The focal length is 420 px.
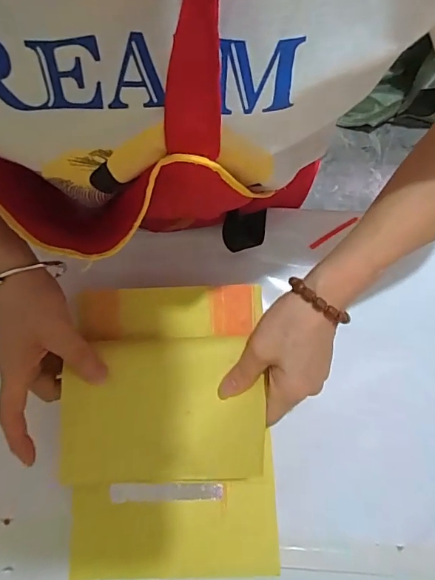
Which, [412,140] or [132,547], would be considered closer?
[132,547]

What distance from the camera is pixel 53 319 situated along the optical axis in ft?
1.039

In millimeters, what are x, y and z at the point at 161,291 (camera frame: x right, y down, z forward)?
(-49, 1, 378)

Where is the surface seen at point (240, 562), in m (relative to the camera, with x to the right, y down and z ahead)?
(0.018, 0.203, 0.336)

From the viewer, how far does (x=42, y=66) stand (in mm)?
158

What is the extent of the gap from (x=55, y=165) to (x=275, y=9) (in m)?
0.119

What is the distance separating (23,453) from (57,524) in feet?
0.424

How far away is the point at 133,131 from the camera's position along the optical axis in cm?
18.3

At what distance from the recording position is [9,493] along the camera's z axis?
0.396m

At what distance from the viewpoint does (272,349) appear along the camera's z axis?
302mm

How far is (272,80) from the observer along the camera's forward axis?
16.4cm

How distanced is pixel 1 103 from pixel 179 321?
0.236m

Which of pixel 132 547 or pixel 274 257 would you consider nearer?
pixel 132 547

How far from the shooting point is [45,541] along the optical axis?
0.396 metres

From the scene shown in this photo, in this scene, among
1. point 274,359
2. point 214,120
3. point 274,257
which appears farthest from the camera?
point 274,257

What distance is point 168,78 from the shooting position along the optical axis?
165mm

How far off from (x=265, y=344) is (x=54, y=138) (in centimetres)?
19.2

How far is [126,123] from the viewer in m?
0.180

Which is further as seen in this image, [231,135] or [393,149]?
[393,149]

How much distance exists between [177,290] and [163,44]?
24.1 centimetres

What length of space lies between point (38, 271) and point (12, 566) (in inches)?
10.51

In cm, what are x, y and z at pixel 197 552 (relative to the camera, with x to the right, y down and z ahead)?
(-1.5, 20.0, 34.3)

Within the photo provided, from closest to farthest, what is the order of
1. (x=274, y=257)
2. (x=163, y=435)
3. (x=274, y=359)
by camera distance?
1. (x=274, y=359)
2. (x=163, y=435)
3. (x=274, y=257)
